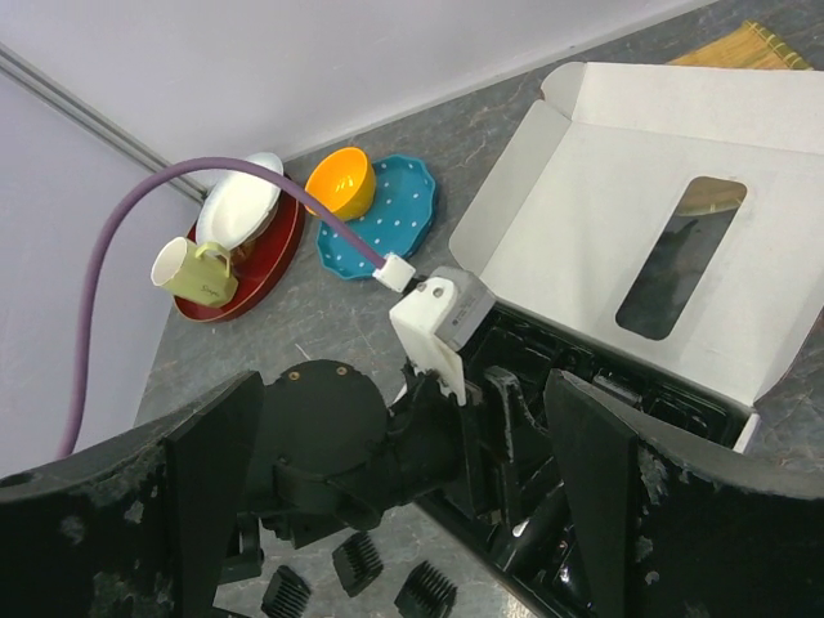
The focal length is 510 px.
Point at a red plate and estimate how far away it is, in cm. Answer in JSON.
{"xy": [264, 267], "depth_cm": 81.0}
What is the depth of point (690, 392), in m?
0.384
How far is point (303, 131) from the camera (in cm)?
89.7
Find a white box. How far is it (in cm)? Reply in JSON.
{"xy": [561, 225], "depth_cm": 48.2}
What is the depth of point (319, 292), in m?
0.723
